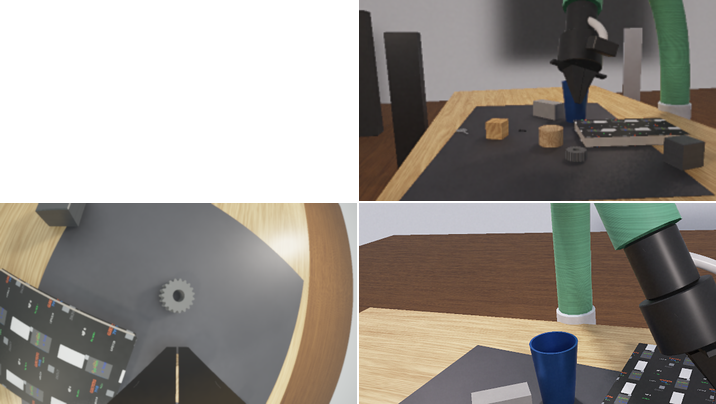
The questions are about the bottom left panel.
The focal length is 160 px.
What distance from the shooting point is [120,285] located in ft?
0.539

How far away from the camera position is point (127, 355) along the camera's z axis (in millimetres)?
148

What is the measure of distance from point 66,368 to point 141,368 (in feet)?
0.277

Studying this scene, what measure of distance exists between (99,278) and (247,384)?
0.857 ft

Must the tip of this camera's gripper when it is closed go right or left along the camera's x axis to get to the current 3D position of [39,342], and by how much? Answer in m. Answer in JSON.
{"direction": "left", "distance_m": 0.142}

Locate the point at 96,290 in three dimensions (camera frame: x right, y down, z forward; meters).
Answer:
(-0.088, -0.014, 0.156)

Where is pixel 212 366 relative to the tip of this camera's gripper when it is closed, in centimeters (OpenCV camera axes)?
(4.6, 5.8, 10.9)

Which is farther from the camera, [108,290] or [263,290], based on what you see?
[263,290]

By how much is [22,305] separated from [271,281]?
343 mm

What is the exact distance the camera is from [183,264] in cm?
18.6

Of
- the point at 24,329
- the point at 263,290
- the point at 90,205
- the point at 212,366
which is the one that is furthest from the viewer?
the point at 263,290

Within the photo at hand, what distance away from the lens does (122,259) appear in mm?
164

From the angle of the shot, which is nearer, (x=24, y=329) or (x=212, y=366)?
(x=24, y=329)

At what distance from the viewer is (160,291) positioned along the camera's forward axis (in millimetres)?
178

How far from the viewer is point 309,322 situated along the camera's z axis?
132.4 cm

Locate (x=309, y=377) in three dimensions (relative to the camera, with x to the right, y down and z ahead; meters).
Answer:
(1.693, 0.952, 1.421)

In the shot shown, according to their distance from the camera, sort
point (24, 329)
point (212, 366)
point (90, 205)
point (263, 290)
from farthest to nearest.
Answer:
point (263, 290), point (212, 366), point (90, 205), point (24, 329)

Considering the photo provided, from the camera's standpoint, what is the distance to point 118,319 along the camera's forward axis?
0.164 m

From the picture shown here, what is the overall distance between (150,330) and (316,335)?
2.130 metres

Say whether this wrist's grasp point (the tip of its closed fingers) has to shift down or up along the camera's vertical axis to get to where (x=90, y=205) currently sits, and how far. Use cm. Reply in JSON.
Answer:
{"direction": "up", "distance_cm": 14.5}

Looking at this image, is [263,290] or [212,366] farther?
[263,290]

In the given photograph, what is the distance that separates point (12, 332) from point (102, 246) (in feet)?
0.478

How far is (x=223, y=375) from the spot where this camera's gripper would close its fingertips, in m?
0.151

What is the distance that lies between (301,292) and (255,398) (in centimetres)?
23.1

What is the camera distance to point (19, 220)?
0.116m

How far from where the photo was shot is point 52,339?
0.123 m

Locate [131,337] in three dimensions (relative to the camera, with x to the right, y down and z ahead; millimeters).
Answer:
(-45, 33, 149)
